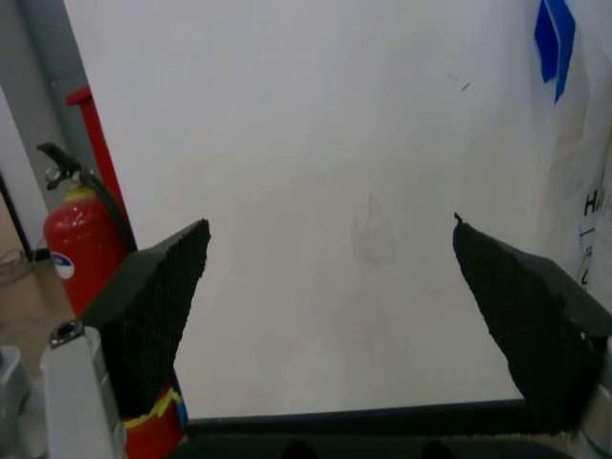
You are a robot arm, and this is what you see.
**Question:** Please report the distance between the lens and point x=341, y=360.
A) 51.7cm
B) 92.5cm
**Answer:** A

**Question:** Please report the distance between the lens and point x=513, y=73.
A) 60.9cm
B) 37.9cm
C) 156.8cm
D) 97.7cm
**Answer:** B

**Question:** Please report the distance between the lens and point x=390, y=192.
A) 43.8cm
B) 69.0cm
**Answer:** A

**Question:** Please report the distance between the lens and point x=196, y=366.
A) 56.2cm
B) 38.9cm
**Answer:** A

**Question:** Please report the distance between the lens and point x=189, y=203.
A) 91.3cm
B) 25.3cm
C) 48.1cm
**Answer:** C

